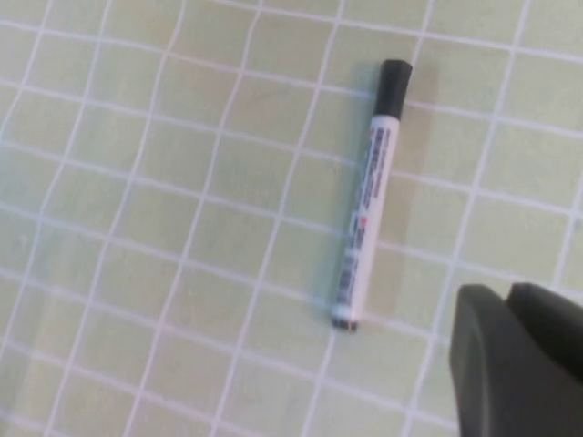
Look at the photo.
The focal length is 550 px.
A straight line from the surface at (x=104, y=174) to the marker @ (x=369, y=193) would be 16.6 centimetres long.
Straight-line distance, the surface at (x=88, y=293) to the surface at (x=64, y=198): 6.3 centimetres.
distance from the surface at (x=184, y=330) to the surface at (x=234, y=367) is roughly 3.6 centimetres
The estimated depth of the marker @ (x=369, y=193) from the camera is 29.4 centimetres.
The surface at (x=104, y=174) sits 34.4 centimetres from the camera.
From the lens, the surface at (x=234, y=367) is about 30.5 centimetres away.
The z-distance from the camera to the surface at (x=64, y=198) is 34.9 centimetres.
